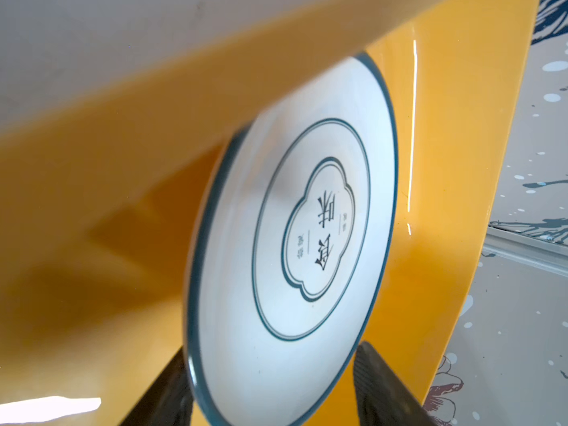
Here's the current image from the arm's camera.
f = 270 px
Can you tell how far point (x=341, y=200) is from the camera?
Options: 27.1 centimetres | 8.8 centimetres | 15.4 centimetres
15.4 centimetres
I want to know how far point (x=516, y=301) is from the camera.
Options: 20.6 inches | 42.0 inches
20.6 inches
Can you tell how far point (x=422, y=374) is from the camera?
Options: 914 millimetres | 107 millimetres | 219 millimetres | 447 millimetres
219 millimetres
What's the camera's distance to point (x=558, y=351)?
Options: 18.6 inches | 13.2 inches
18.6 inches
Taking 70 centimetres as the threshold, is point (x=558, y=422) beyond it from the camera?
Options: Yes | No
No
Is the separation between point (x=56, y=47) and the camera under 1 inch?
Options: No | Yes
No
